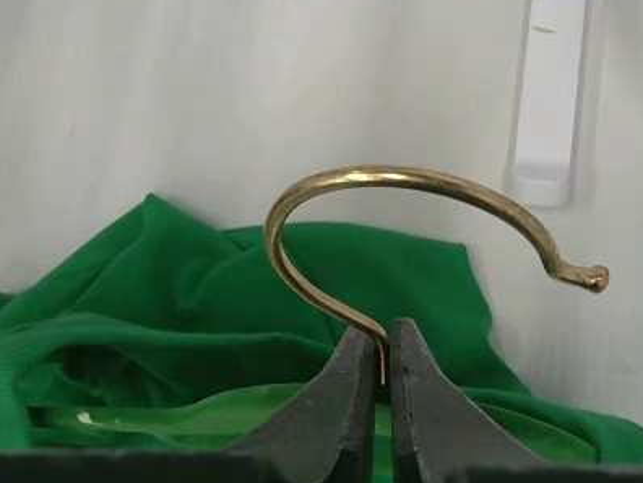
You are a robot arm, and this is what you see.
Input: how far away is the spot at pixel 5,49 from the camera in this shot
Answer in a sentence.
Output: Seen from the camera, the spot at pixel 5,49 lies at a depth of 19.3in.
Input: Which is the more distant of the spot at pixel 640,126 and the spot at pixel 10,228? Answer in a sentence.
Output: Between the spot at pixel 640,126 and the spot at pixel 10,228, the more distant from the lens is the spot at pixel 10,228.
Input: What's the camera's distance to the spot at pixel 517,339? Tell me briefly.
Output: The spot at pixel 517,339 sits 12.6in from the camera.
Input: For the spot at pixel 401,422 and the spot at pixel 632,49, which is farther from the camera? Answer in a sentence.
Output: Out of the spot at pixel 401,422 and the spot at pixel 632,49, the one further from the camera is the spot at pixel 632,49.
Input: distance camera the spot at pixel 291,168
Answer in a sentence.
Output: The camera sees the spot at pixel 291,168 at a depth of 15.3in.
